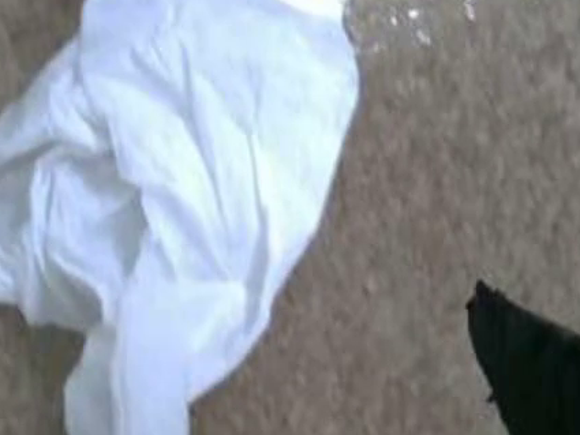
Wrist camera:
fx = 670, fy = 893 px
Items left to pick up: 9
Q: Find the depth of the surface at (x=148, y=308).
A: 0.138 m
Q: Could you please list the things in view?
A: White crumpled cloth, brown carpet-like surface, black gripper part, shiny clear patch
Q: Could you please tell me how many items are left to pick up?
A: There are 9 items left to pick up.
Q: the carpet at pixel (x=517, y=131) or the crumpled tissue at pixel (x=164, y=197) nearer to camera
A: the crumpled tissue
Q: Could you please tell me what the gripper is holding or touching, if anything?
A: The gripper doesn't appear to be holding or touching anything in view.
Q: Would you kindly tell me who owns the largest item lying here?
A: Sorry, the photo can't show that.
